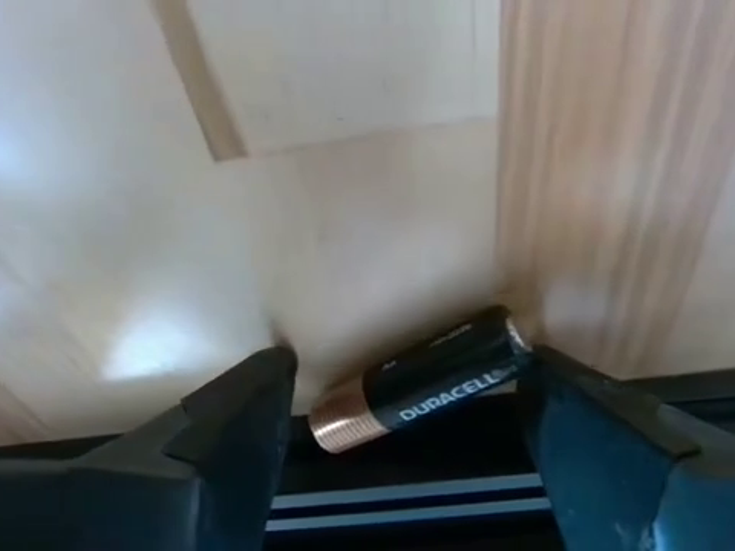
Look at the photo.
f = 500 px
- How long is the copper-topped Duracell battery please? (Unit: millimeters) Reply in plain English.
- close to 49mm
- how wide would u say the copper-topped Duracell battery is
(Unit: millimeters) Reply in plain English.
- I'd estimate 13mm.
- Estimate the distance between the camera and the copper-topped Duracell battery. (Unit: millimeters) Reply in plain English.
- 95mm or so.
